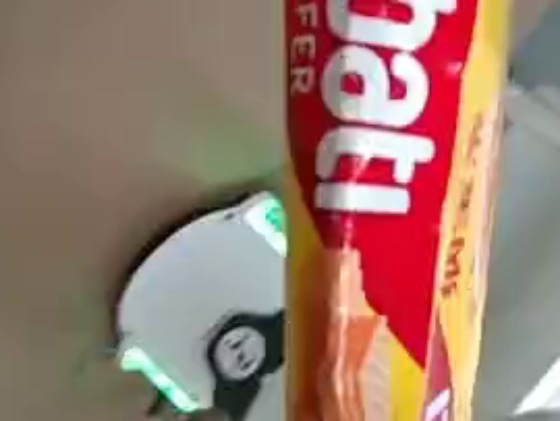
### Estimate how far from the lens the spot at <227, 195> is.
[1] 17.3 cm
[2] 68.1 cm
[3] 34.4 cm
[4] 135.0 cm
2

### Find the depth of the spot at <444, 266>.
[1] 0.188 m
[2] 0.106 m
2

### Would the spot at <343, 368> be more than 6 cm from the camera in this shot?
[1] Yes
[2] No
1

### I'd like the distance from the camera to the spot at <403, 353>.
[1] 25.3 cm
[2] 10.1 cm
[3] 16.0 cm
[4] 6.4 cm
2

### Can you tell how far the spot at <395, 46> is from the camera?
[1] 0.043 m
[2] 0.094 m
2

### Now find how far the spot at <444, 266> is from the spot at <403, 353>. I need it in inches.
0.5 in

